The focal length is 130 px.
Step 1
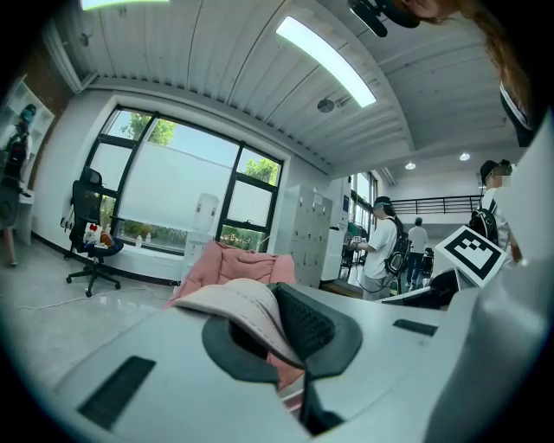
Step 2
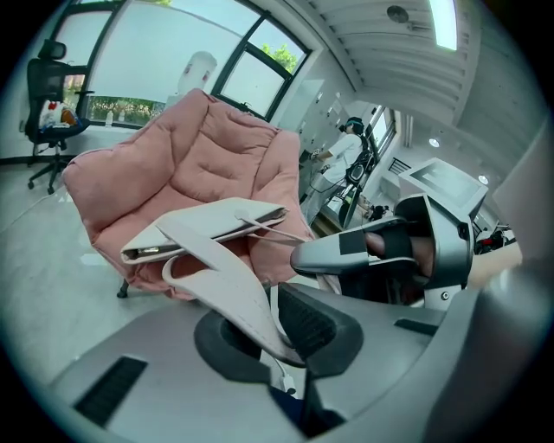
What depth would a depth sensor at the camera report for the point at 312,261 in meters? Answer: 0.11 metres.
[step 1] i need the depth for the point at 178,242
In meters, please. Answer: 1.79 metres.
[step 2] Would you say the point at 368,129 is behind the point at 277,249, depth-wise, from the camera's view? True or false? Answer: True.
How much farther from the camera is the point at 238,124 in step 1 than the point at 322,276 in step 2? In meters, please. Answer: 1.80 metres.
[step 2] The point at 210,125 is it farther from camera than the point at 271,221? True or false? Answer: True.
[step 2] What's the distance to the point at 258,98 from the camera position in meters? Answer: 1.53 metres.
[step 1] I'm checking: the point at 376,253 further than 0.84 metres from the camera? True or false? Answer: True.
